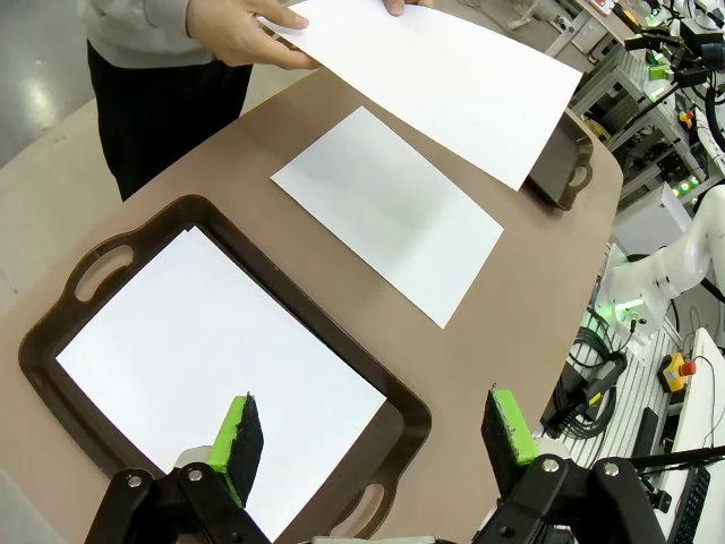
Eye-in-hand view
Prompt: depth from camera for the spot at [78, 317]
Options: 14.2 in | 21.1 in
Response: 14.2 in

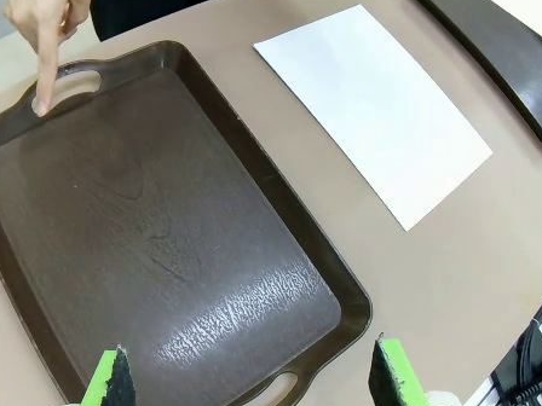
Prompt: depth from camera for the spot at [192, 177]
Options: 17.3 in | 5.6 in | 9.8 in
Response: 17.3 in

